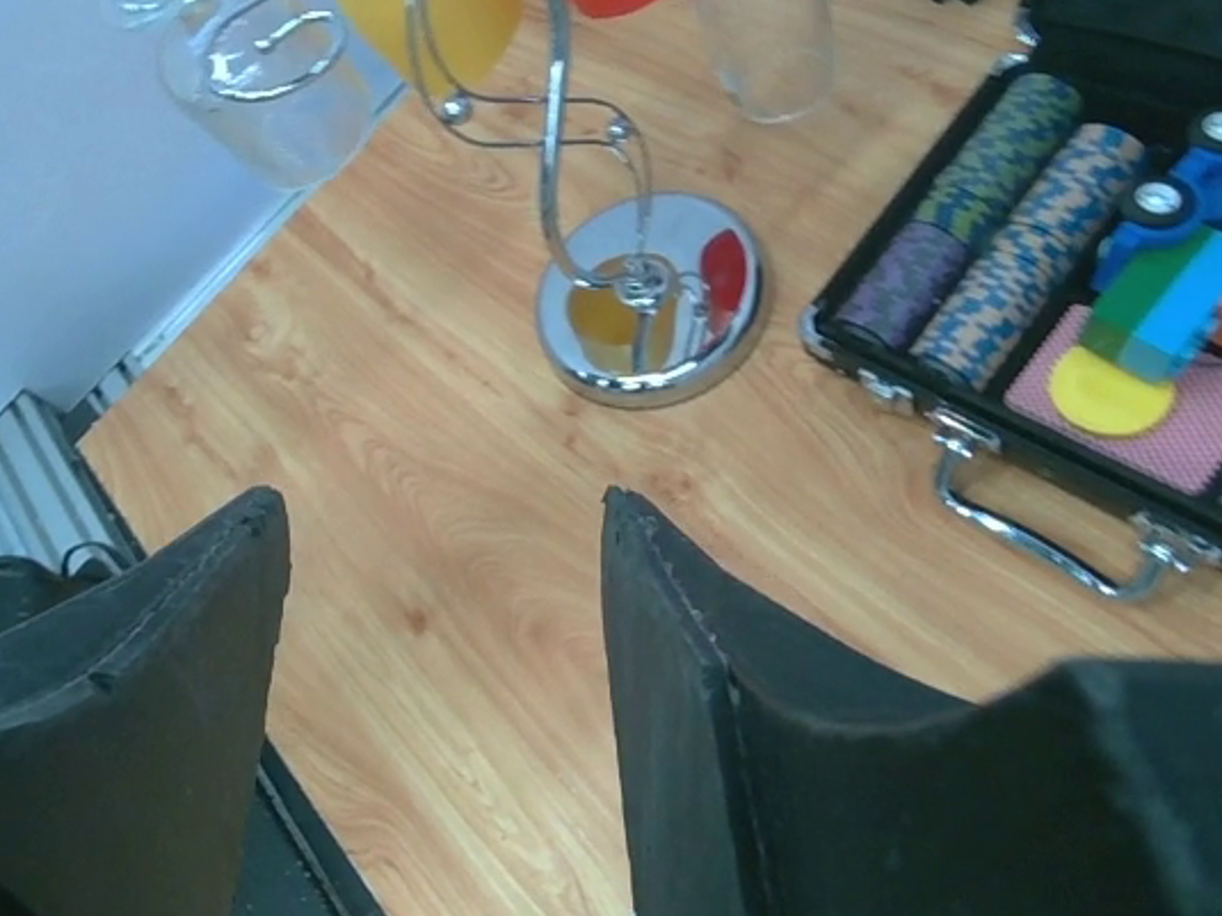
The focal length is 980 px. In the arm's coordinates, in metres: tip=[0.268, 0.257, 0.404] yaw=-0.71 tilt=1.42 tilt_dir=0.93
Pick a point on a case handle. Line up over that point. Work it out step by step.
Case handle: pixel (1177, 549)
Spot straight below the gripper: (795, 817)
Offset right in the picture ≈ 0.177 m
Offset up in the picture ≈ 0.092 m
Picture right, in the arm's axes = (cos(yaw), sin(yaw)) = (cos(-0.71), sin(-0.71)) = (0.758, -0.652)
Picture up, in the arm's axes = (-sin(yaw), cos(yaw)) = (0.652, 0.758)
Move = offset right × picture right + offset up × picture up = 0.177 × (0.758, -0.652) + 0.092 × (0.652, 0.758) = (0.194, -0.046) m
Target = tip + move = (0.268, 0.257) + (0.194, -0.046) = (0.462, 0.211) m
Distance to move = √(0.194² + (-0.046)²) = 0.199 m
Lined up to begin with (within 0.02 m)? 0.199 ≥ 0.02, so no
